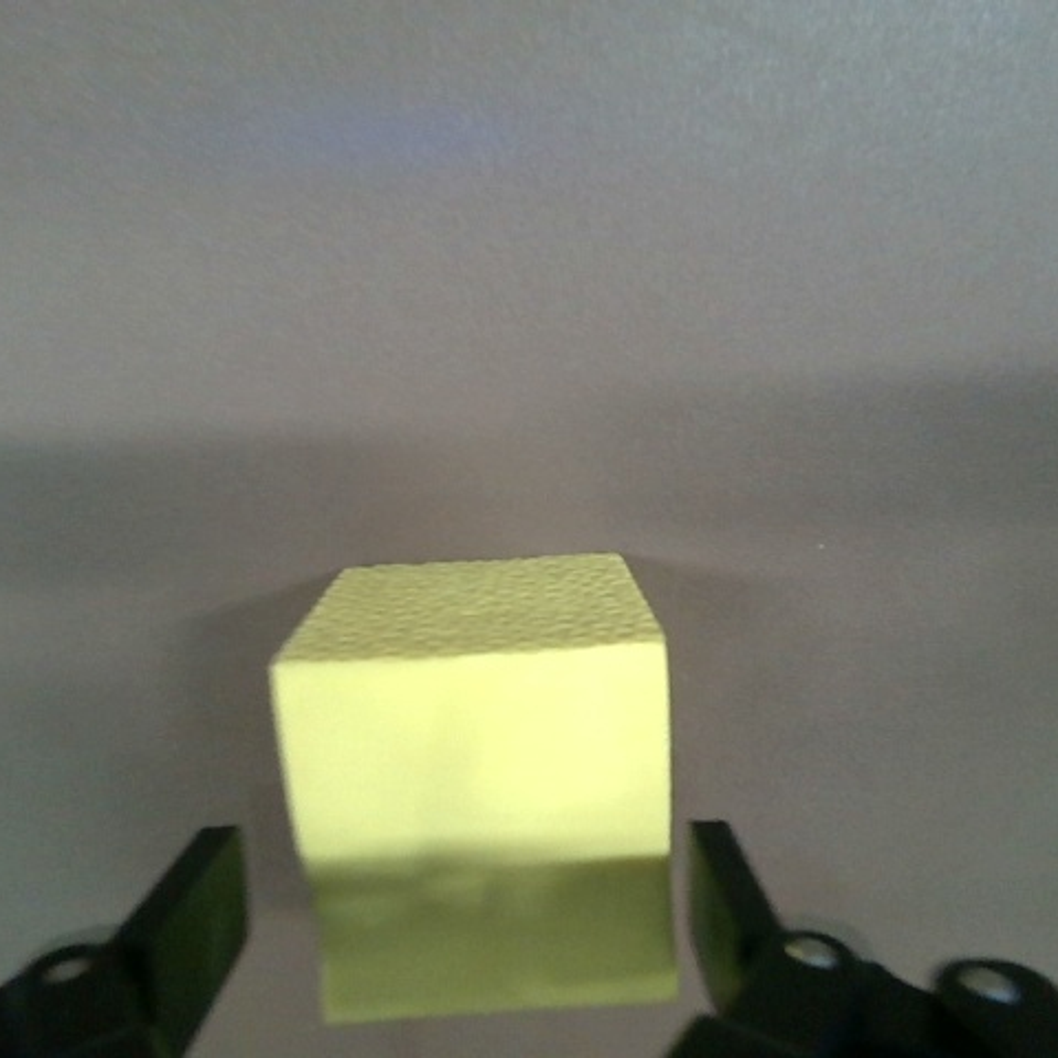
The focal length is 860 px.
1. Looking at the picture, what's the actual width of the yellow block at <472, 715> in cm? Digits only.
5.9
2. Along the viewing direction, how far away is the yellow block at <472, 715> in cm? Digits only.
12.7
